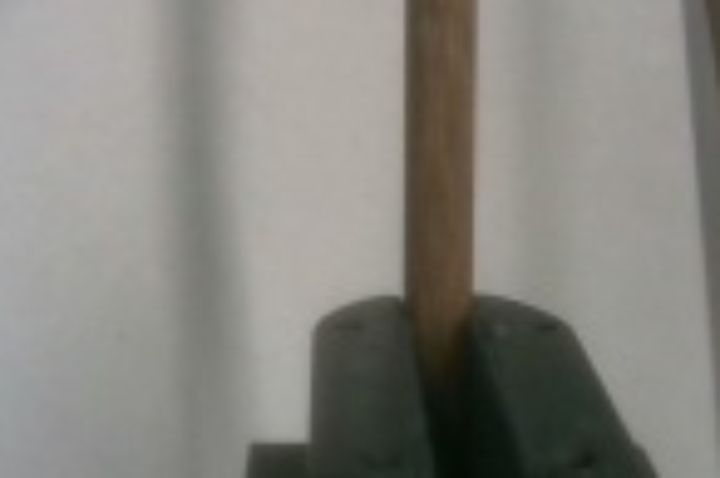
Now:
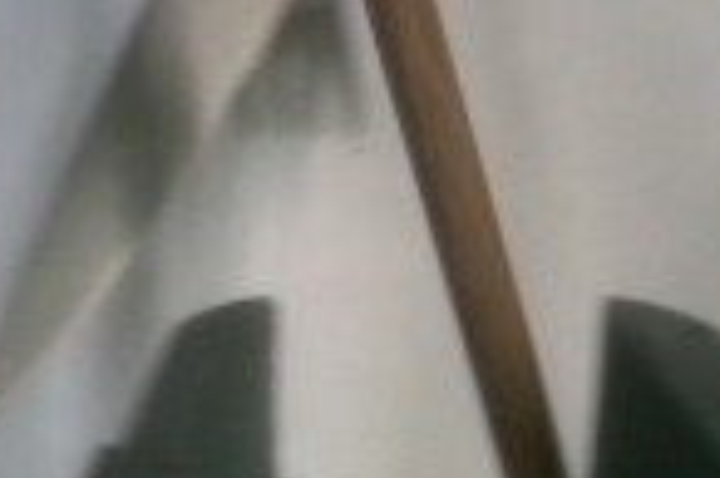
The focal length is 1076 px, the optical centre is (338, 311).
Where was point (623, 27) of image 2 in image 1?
out of view
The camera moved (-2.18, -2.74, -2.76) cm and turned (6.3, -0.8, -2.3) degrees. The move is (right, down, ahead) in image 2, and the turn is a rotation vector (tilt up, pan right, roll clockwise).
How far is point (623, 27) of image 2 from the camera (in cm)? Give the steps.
In image 1: out of view, so can't triangulate
Estimated depth ≈ 20.9 cm
